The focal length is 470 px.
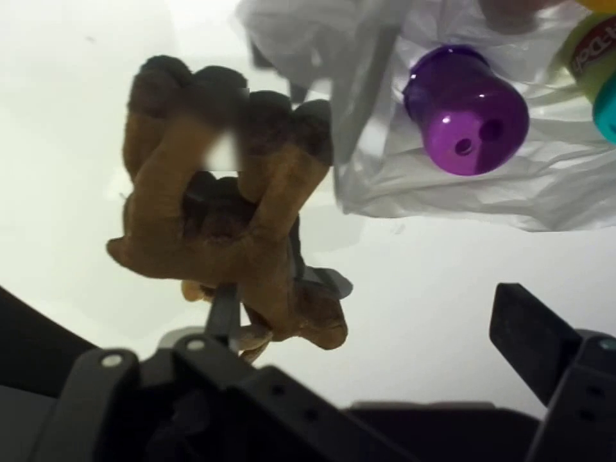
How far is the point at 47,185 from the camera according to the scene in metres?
0.292

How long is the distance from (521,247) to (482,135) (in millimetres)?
179

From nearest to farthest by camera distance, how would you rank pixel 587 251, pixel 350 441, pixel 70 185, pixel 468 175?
pixel 350 441 < pixel 468 175 < pixel 70 185 < pixel 587 251

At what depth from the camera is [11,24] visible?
8.78 inches

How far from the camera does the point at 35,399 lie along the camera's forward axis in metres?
1.865

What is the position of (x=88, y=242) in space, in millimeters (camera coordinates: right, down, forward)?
(-158, 9, 330)

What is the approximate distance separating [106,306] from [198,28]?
9.75 inches

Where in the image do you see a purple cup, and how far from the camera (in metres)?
(464, 115), 0.213 metres

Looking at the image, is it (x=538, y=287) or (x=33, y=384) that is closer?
(x=538, y=287)

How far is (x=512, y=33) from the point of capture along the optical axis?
24.2 cm

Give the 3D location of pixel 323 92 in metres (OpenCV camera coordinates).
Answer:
(0.008, -0.077, 0.263)

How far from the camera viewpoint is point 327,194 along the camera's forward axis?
31.6 centimetres

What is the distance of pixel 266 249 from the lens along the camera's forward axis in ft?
0.898

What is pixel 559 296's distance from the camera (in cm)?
41.9

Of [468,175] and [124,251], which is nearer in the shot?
[468,175]

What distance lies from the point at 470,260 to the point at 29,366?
190.0 cm

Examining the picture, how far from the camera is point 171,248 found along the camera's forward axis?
0.837 feet

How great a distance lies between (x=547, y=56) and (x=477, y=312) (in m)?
0.240
